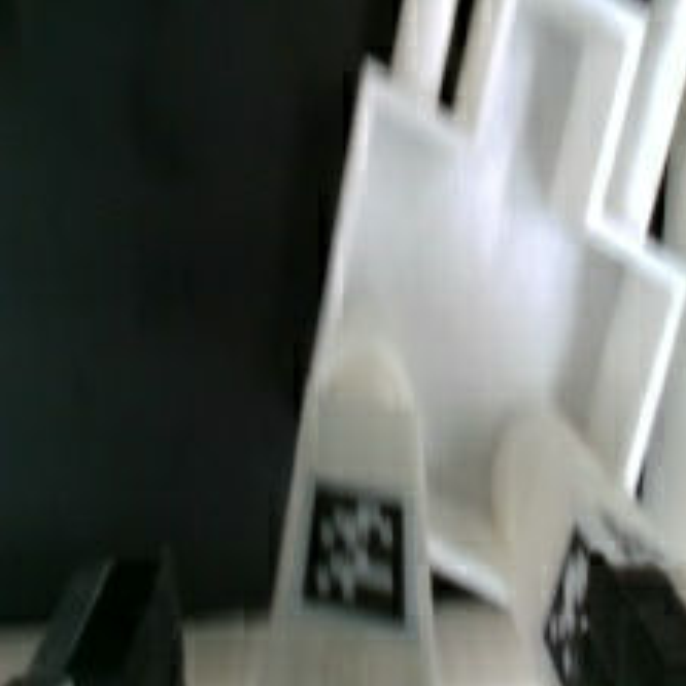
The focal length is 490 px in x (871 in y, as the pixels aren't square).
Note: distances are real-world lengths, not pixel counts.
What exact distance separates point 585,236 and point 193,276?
0.446 ft

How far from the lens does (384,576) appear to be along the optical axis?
0.10m

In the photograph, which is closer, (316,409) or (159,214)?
(316,409)

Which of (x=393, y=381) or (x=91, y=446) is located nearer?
(x=393, y=381)

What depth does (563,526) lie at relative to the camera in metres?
0.13

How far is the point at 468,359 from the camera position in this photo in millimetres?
175

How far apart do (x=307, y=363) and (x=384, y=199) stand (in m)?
0.04

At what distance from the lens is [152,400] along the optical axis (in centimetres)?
17.4

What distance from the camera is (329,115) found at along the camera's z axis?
162mm

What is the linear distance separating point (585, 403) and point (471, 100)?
0.08 metres

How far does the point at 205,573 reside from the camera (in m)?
0.18

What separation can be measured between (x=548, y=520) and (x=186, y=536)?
4.88 inches

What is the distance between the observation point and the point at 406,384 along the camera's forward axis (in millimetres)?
144

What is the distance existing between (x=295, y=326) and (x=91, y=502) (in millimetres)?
83

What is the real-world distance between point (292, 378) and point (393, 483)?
7.1 cm

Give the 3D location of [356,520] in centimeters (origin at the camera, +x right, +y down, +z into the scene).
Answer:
(0.3, 2.1, 10.4)

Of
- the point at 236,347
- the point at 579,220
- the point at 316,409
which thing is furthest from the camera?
the point at 236,347

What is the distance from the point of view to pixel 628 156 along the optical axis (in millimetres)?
150

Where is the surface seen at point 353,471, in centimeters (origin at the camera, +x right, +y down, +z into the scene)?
(0.2, 1.7, 11.2)

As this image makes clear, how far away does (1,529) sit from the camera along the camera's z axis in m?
0.18

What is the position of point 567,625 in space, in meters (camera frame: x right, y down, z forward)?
(0.057, 0.040, 0.124)

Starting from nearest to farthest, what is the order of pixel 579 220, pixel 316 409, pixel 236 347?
pixel 316 409, pixel 579 220, pixel 236 347
